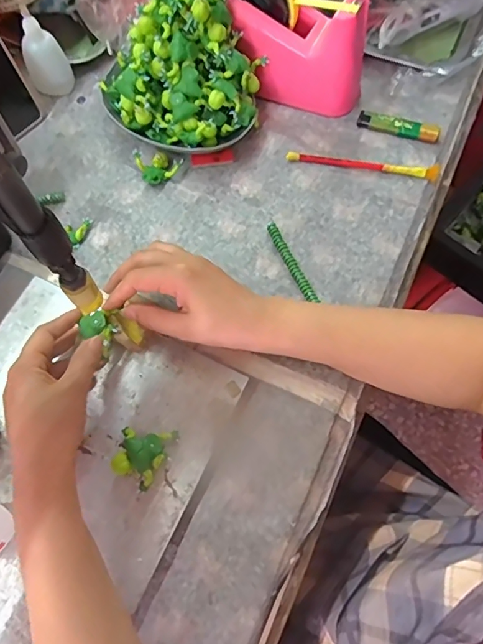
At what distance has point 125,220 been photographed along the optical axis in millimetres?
457

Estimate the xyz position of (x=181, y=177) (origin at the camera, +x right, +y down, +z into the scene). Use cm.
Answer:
(-6.2, -14.6, 47.6)

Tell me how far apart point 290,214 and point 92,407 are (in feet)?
0.83

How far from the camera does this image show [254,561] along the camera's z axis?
13.86 inches

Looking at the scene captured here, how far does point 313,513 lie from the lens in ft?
1.23

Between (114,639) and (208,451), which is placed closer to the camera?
(114,639)

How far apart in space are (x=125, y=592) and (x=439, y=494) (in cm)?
31.9

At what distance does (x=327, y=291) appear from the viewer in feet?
1.43

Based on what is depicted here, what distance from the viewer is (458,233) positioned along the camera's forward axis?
75.3 cm

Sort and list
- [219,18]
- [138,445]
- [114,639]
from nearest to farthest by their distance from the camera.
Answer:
[114,639] < [138,445] < [219,18]

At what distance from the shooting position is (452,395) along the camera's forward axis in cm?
38.0

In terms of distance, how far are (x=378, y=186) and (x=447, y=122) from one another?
4.30 inches

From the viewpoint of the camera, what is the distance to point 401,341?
1.209ft

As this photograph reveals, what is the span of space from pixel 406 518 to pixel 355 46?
44.9cm

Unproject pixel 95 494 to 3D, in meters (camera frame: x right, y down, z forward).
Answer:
(-0.112, 0.131, 0.354)

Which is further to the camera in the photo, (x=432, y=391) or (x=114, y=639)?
(x=432, y=391)

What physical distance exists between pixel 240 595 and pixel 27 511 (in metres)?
0.17

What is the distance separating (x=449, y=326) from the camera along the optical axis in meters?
0.38

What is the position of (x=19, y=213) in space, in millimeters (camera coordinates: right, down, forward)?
(-109, -53, 225)

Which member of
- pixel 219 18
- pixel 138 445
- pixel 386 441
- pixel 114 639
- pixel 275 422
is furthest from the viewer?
pixel 386 441

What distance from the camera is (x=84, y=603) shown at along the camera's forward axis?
26.4 cm

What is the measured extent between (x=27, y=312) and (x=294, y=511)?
27.9 cm

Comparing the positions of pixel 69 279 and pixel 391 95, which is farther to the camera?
pixel 391 95
